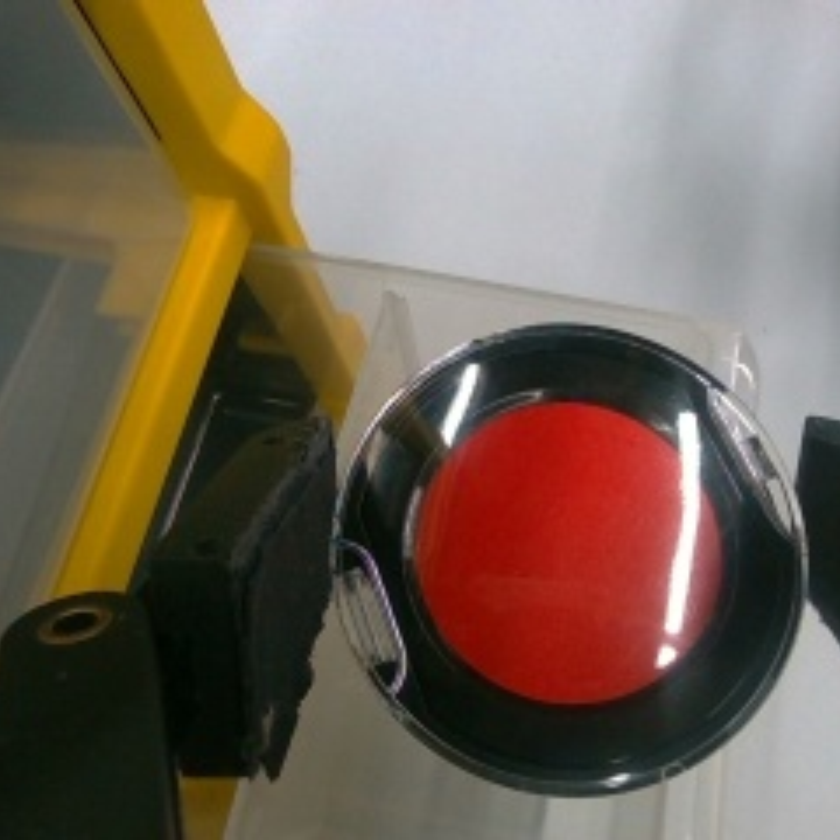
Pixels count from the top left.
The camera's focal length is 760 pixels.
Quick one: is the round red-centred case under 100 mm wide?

Yes

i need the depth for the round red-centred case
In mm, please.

~89 mm

